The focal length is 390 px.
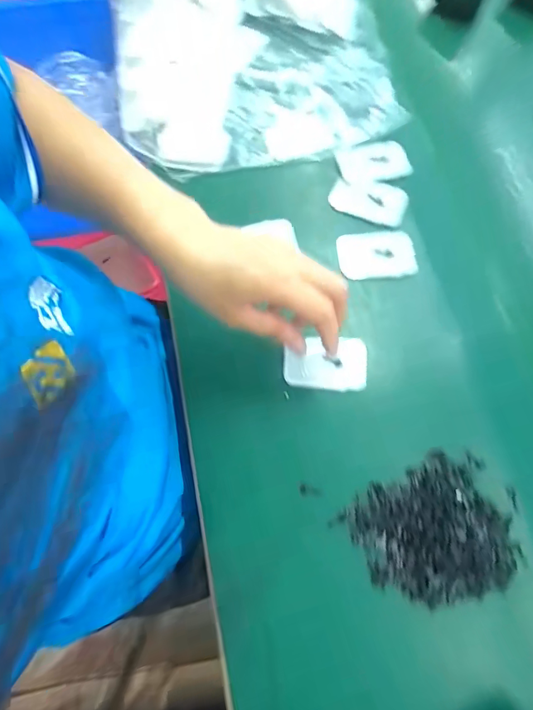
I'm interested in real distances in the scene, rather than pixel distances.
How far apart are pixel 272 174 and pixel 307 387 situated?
22.7 cm

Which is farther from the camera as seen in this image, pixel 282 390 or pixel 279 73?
pixel 279 73

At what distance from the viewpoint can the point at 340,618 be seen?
1.218 feet

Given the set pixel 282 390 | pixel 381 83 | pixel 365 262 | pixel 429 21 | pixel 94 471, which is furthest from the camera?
pixel 429 21

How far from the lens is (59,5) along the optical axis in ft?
2.171

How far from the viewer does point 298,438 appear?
35.0 cm

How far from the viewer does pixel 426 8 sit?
0.497 meters

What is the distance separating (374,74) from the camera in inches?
16.36

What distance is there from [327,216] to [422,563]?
31.6cm

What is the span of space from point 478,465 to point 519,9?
1.925 feet

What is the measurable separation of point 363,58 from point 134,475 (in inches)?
18.77

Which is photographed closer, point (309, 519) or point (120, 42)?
point (309, 519)

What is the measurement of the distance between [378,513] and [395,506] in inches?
0.53

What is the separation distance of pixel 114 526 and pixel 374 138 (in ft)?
1.427

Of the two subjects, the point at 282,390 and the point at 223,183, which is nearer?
the point at 282,390

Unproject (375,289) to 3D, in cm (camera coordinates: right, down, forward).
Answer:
(10.1, -6.1, 35.8)

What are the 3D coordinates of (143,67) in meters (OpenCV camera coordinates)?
(-0.136, -0.318, 0.426)

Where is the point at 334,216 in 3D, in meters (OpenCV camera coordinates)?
(0.069, -0.140, 0.389)

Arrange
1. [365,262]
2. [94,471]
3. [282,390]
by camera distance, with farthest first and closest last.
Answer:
1. [365,262]
2. [282,390]
3. [94,471]

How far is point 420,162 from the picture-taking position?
39.3 cm

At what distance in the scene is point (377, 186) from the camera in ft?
1.283

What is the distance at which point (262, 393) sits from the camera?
1.094 ft

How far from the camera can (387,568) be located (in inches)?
11.30
